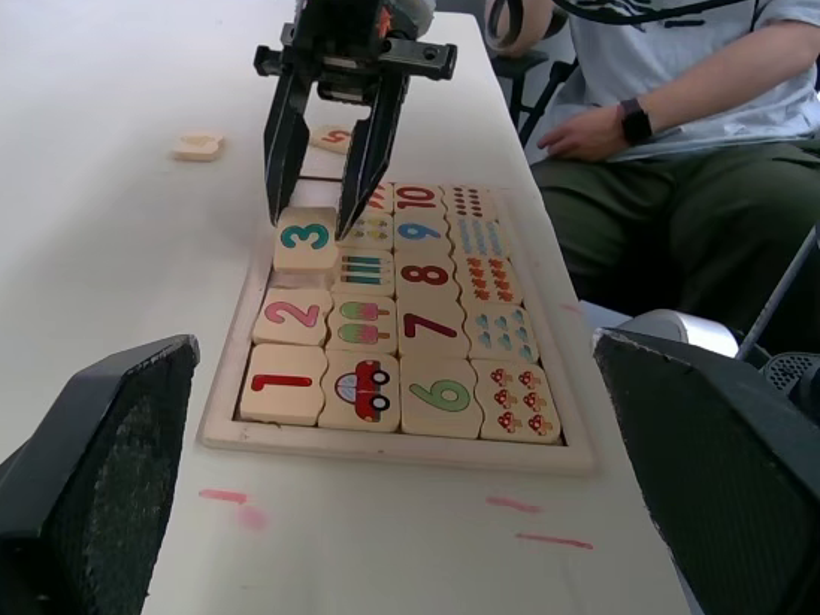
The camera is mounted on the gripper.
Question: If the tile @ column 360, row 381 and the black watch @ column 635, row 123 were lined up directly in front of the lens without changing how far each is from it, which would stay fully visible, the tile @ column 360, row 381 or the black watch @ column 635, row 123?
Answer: the tile

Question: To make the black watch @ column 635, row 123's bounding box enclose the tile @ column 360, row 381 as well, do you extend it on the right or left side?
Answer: left

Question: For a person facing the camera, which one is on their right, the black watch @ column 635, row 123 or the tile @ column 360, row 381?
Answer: the tile

